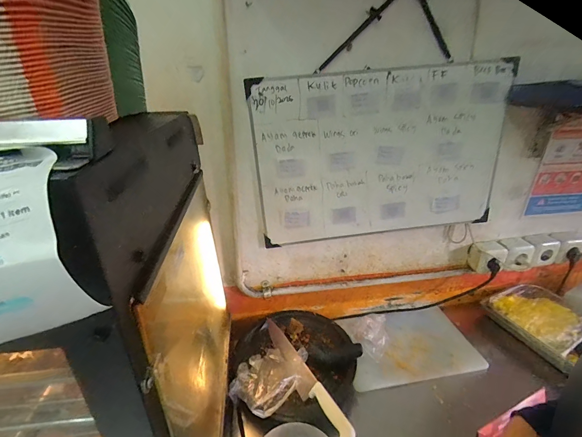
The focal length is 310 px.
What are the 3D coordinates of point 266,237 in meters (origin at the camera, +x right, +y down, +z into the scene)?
(-0.063, 0.049, 0.780)

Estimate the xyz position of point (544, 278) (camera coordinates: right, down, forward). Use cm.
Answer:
(79.5, 18.7, 96.6)

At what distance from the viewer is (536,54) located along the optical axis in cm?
65.7

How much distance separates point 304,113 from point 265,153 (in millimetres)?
119

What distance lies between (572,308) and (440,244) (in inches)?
15.20

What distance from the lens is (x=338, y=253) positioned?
2.725 ft

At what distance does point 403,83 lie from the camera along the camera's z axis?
64.0 centimetres

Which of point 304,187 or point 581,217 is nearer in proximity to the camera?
point 304,187

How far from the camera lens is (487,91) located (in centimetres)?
68.0

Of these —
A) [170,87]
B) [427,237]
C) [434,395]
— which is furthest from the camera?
[427,237]

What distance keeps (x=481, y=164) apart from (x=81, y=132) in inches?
32.43

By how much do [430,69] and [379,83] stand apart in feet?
0.37

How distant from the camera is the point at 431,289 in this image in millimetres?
924

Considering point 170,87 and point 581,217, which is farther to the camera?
point 581,217

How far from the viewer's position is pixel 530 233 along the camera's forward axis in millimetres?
887

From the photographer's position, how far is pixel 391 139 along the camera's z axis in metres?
0.70

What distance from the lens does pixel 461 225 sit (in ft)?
2.69

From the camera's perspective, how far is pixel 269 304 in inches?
34.81

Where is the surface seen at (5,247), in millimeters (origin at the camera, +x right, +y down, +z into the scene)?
(-127, 13, 138)

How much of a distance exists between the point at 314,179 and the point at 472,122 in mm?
384

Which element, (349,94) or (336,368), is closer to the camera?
(349,94)

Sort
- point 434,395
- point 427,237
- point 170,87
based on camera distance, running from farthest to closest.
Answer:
point 427,237 → point 434,395 → point 170,87
